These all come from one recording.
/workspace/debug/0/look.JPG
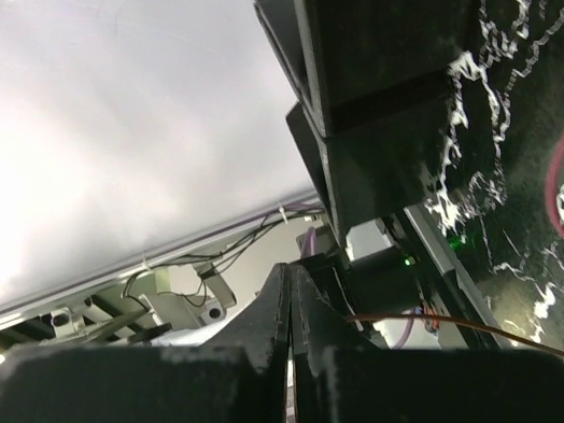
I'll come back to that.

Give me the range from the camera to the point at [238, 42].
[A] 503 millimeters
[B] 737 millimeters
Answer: A
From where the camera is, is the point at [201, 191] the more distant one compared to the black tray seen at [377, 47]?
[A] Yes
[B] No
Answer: A
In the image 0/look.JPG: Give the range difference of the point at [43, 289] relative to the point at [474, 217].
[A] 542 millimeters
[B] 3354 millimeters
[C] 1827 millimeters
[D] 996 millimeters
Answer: A
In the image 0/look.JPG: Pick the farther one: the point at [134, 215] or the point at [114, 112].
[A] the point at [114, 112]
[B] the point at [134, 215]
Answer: B
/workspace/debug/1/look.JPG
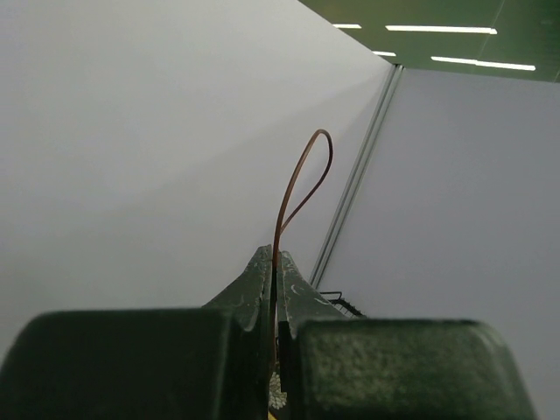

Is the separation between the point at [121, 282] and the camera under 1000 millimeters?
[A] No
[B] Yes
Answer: B
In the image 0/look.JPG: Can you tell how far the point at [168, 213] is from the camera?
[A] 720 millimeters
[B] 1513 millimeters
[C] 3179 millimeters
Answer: A
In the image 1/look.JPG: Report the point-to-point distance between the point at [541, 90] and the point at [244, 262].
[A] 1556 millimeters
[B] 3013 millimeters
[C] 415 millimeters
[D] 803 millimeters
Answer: D
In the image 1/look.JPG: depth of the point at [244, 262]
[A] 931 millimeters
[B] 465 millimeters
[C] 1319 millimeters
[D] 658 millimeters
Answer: A
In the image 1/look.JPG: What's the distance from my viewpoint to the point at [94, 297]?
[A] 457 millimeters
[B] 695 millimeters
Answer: B
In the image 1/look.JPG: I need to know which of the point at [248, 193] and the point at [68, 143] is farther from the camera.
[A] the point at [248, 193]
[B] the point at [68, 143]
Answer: A
